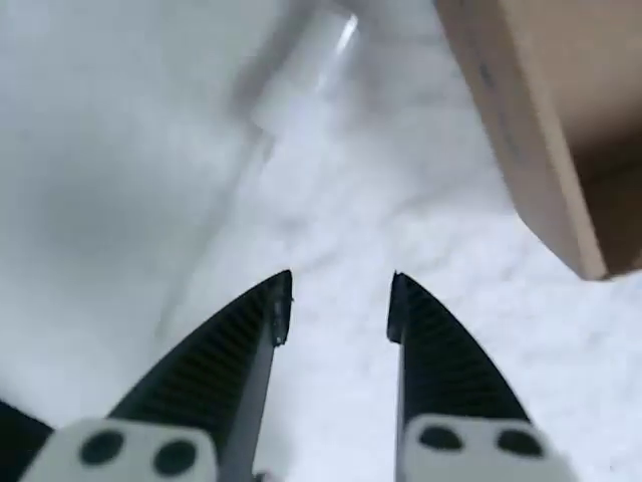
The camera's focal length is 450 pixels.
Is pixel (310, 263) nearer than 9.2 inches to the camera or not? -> Yes.
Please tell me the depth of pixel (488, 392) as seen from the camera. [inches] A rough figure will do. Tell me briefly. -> From the viewpoint of this photo, pixel (488, 392) is 4 inches away.
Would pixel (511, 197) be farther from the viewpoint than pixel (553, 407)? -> No.
